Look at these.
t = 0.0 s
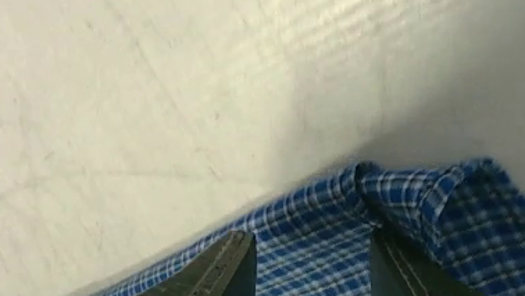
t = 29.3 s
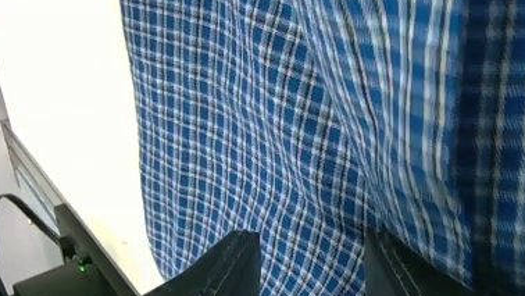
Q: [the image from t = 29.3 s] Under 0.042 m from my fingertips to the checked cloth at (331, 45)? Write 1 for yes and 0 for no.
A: 0
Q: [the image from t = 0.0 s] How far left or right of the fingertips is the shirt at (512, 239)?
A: right: 0.049 m
